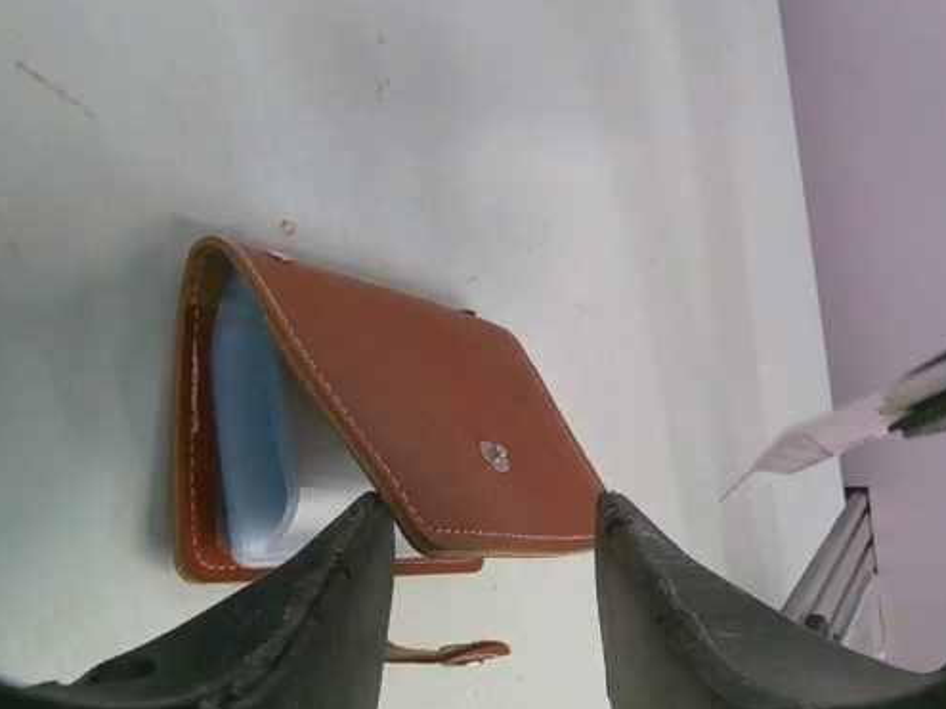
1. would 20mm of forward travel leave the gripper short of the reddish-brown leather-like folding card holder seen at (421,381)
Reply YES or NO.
YES
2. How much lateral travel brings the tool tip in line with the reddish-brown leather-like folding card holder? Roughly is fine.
16mm to the left
